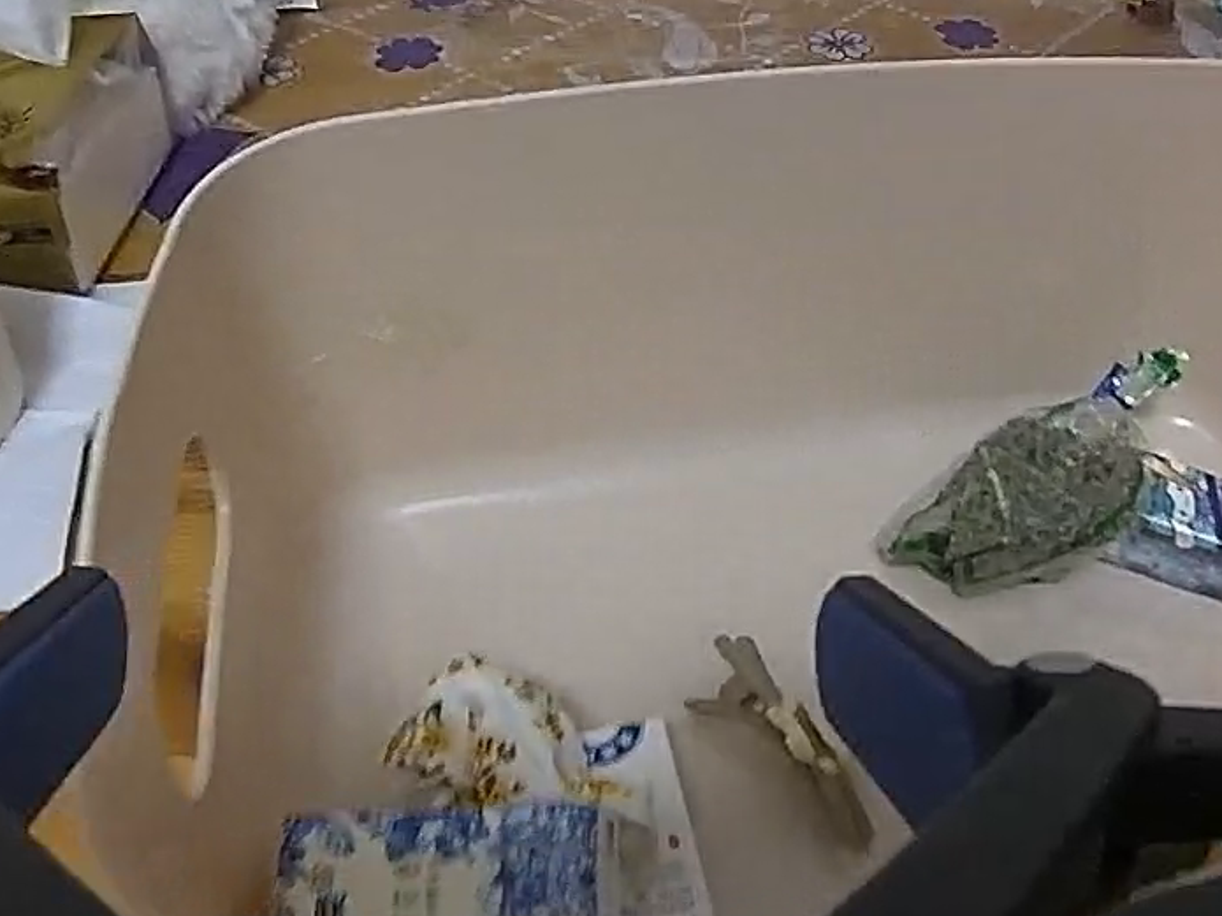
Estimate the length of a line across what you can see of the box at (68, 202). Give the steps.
True size ≈ 8.1 cm
Edges: (37, 63), (87, 288)
Size in pixels = √((87 − 37)² + (288 − 63)²) = 230 px
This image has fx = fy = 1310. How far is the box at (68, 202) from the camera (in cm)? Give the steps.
Depth = focal length × true size ÷ size in pixels = 1310 × 8.1 ÷ 230 = 46.1 cm
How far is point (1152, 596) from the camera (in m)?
0.310
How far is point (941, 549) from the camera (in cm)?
31.8
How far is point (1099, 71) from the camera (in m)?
0.300
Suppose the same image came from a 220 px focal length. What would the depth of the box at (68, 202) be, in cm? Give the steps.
Depth = focal length × true size ÷ size in pixels = 220 × 8.1 ÷ 230 = 7.7 cm
